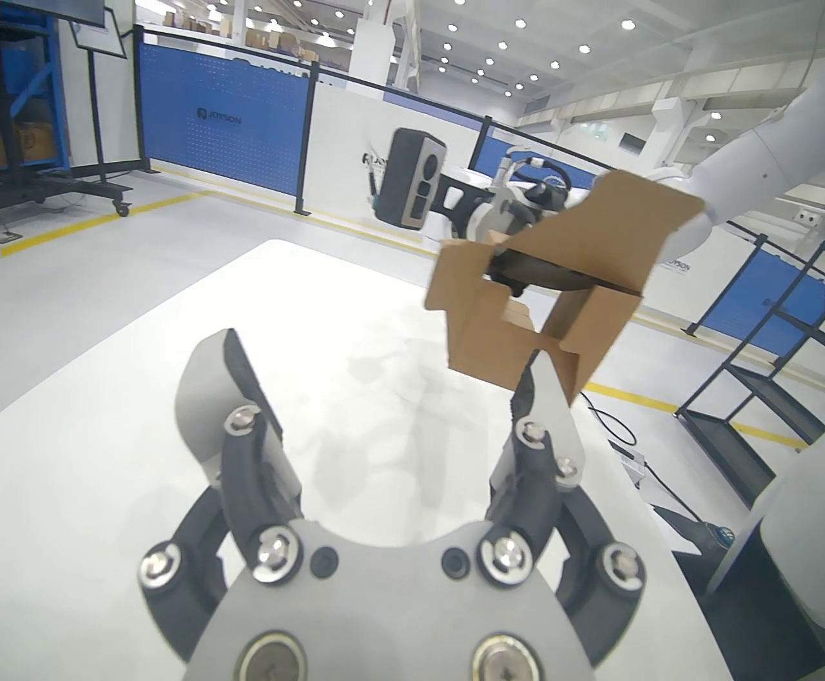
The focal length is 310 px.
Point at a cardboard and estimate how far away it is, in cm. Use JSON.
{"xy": [611, 237], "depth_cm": 12.6}
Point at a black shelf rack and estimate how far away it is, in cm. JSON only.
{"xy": [729, 450], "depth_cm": 148.0}
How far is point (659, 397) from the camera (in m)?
1.878
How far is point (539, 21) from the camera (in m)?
3.736
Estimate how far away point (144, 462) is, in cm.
21.0
